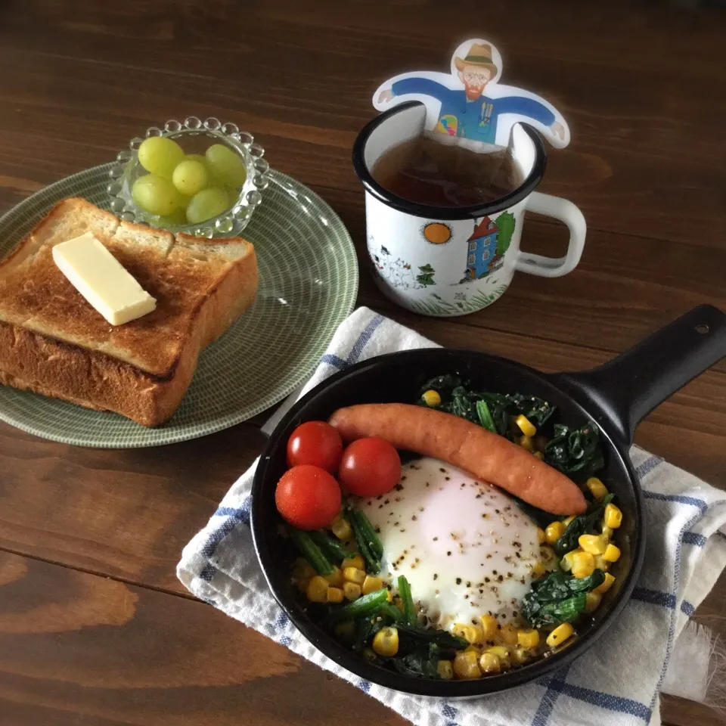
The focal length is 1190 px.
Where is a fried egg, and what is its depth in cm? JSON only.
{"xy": [455, 543], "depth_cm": 48.8}
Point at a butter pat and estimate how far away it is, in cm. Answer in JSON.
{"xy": [102, 280], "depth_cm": 57.1}
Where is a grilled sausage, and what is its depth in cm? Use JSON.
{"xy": [463, 451], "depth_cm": 50.8}
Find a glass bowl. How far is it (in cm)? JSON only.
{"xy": [193, 144], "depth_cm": 67.1}
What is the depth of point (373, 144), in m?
0.567
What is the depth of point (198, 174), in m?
0.618
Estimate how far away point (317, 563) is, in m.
0.492
